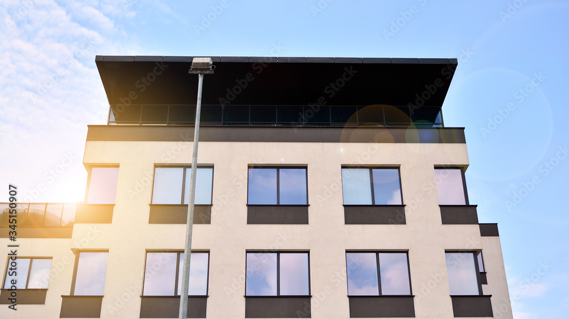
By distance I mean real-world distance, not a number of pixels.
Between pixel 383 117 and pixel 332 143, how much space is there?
2649 mm

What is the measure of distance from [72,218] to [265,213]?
8.57 metres

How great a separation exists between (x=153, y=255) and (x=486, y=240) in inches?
691

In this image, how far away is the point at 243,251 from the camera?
639 inches

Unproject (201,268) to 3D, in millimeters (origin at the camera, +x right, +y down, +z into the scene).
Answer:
(-2992, 3948, 16125)

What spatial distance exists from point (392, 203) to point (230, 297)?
7.02m

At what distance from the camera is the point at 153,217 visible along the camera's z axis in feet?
54.6

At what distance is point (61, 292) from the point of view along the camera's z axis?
17.5 metres

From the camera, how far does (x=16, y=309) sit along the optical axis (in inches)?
682

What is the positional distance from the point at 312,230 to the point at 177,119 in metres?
7.26

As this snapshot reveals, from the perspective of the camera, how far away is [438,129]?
1833 centimetres

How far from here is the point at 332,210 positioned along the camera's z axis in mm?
16922

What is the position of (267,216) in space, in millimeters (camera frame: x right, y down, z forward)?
(-634, 2148, 16844)

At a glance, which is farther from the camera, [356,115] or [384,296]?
[356,115]

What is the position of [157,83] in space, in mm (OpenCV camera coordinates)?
(-5360, -3228, 18891)

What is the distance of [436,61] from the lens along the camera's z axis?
60.4 ft

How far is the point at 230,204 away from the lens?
1688 centimetres

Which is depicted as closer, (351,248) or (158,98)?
(351,248)

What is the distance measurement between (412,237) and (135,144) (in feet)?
37.1

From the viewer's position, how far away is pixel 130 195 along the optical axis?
16938mm
